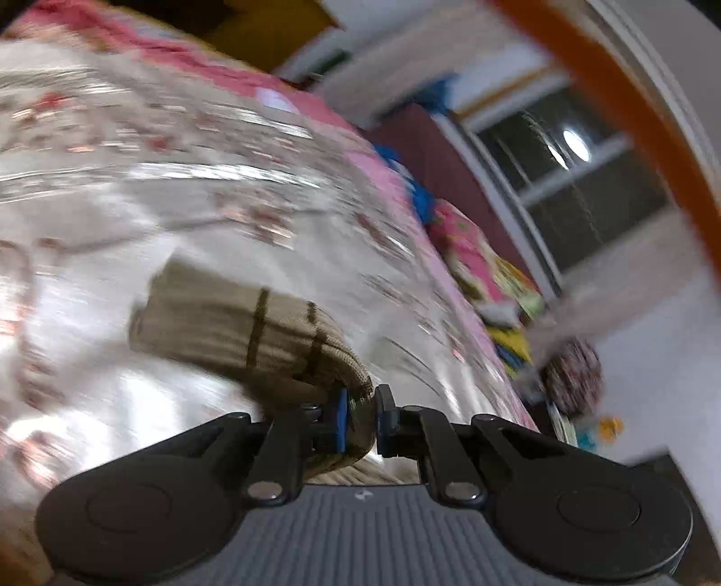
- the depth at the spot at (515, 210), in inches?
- Depth: 78.0 in.
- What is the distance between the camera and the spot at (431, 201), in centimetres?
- Approximately 181.3 cm.
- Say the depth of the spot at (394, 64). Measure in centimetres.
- Somewhere near 163.2 cm.
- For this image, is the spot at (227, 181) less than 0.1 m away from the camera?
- No
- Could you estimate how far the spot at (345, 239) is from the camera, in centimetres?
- 42.9 cm from the camera.
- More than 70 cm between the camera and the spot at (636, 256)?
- Yes
